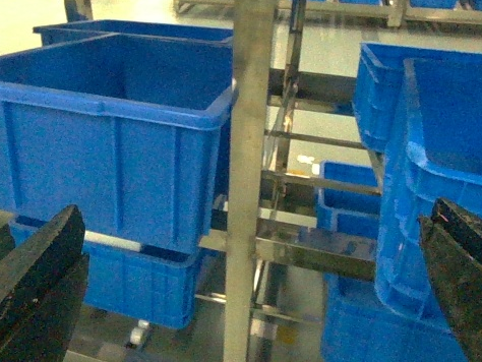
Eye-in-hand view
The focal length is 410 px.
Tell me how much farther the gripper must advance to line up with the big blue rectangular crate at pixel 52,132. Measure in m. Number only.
0.309
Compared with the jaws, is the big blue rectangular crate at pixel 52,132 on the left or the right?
left
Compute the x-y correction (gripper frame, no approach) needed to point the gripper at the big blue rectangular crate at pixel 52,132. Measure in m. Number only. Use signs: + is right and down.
(-0.192, 0.164)
